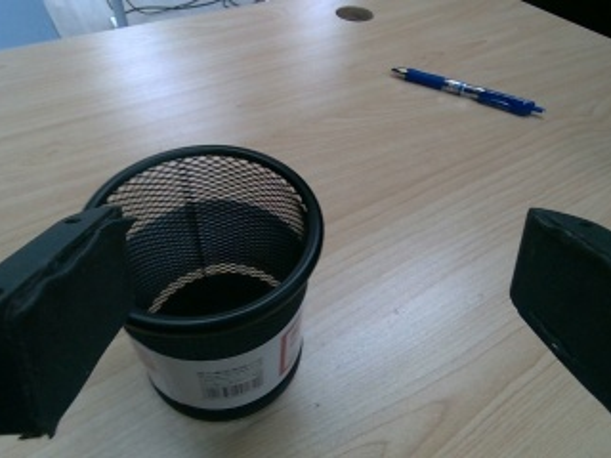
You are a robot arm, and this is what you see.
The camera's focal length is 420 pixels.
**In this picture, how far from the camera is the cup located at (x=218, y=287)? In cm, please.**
23.1 cm.

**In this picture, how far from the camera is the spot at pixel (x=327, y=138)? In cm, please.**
35.3 cm.

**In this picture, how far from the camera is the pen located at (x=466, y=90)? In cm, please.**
40.6 cm.

